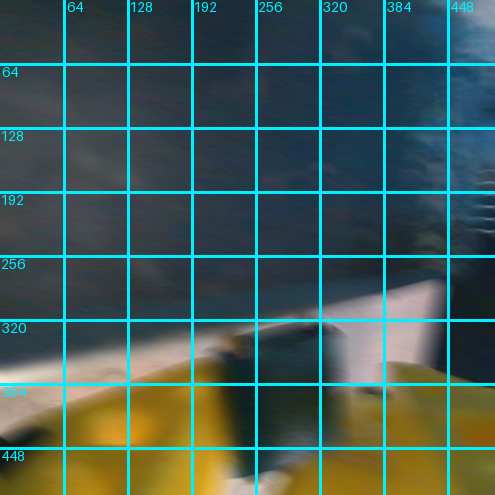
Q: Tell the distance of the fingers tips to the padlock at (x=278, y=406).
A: 1.2 centimeters
